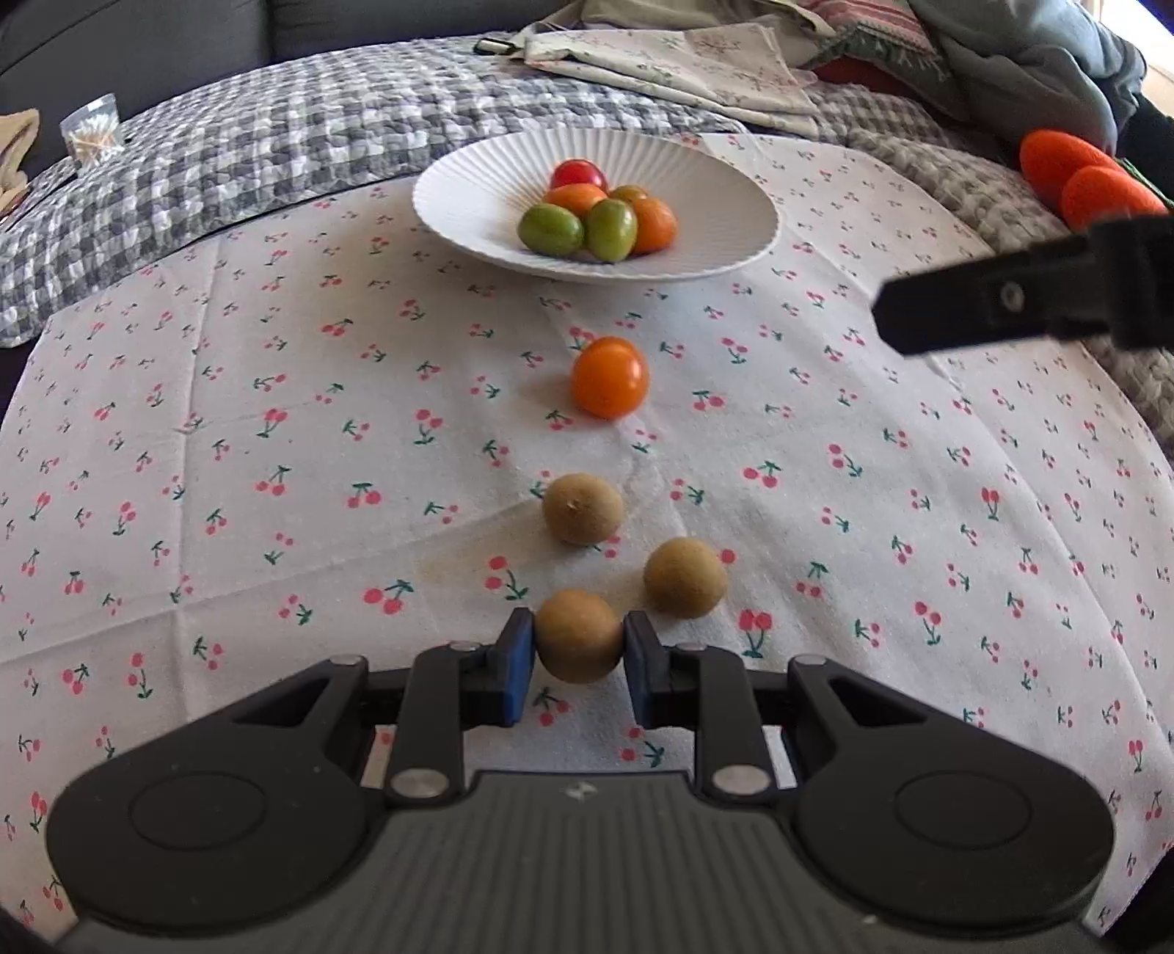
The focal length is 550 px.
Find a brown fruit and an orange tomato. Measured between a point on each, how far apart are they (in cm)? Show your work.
Brown fruit: at (578, 635), depth ≈ 13.7 cm
Orange tomato: at (610, 376), depth ≈ 21.7 cm
Gap across the image ≈ 8.5 cm
Depth gap = 21.7 - 13.7 = 8.0 cm
Distance = √(gap across the image² + depth gap²) = √(8.5² + 8.0²) = 11.7 cm
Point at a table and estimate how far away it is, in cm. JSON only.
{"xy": [221, 441], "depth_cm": 21.5}
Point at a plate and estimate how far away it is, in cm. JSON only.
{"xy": [470, 213], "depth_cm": 28.3}
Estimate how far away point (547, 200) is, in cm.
27.7
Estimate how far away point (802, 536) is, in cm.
20.0
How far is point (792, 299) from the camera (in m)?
0.293
